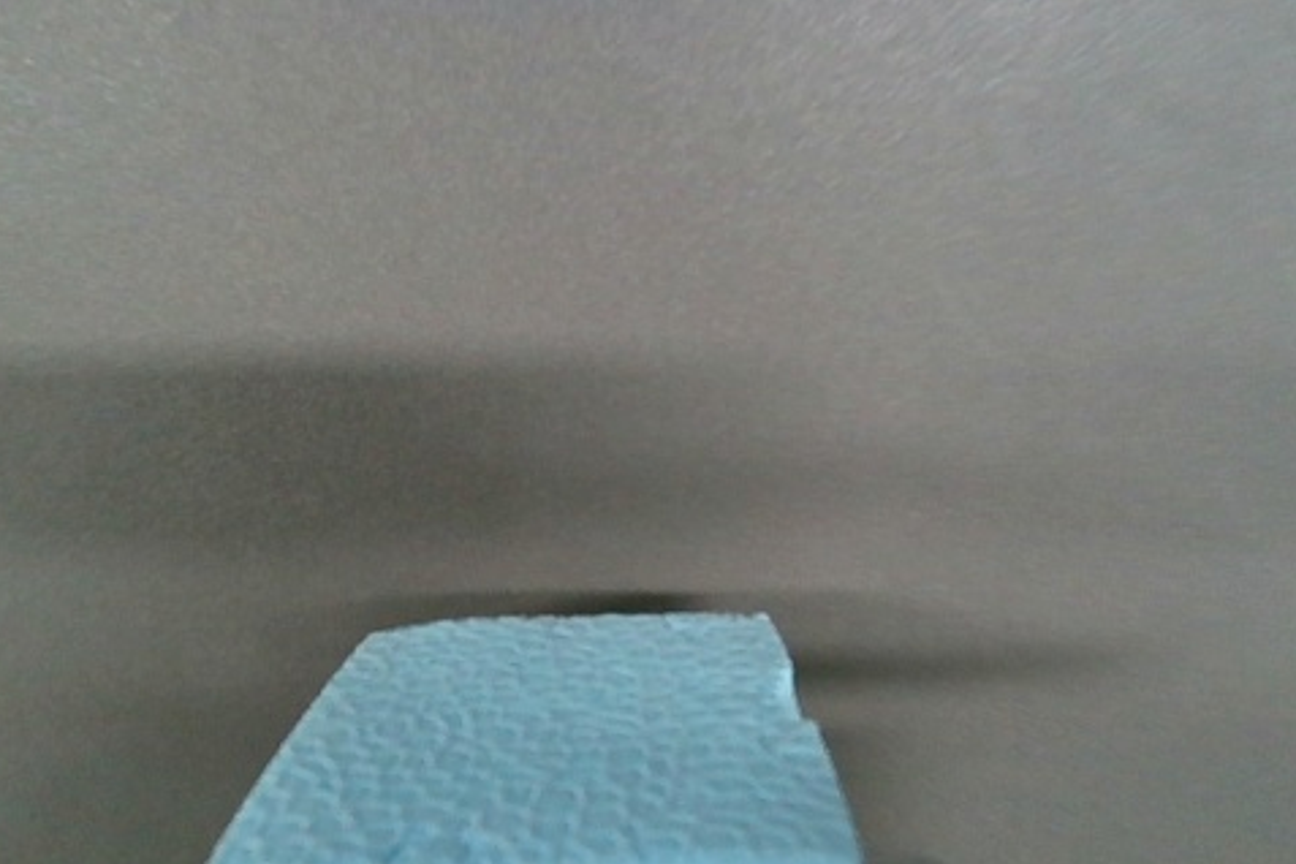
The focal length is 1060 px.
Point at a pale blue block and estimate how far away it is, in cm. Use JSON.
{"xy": [523, 813], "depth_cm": 10.0}
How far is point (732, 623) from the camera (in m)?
0.150
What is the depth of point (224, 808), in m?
0.182
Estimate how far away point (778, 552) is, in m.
0.170
